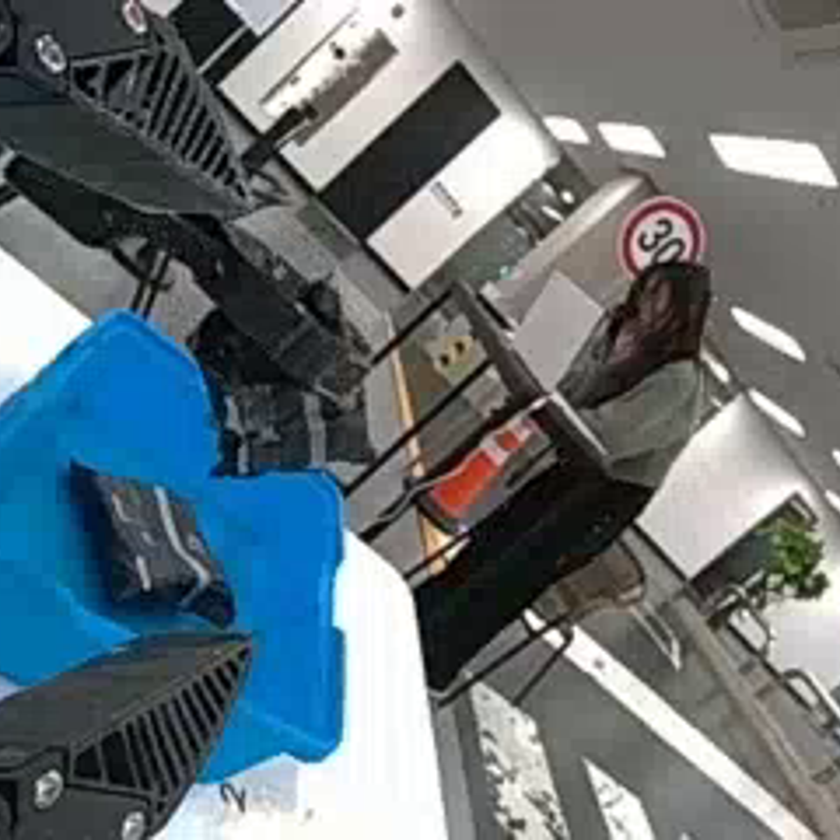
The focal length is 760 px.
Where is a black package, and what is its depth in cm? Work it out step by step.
Pixel: (159, 568)
Endpoints: (102, 561), (199, 530)
Apparent size = √((199 − 102)² + (561 − 530)²) = 102 px
Real size ≈ 6.1 cm
Depth = focal length × real size / apparent size = 760 × 6.1 / 102 = 45.5 cm
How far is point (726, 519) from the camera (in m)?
8.229
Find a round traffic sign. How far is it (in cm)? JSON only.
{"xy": [663, 236], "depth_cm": 377.6}
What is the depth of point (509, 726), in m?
2.713
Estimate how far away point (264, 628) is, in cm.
53.5
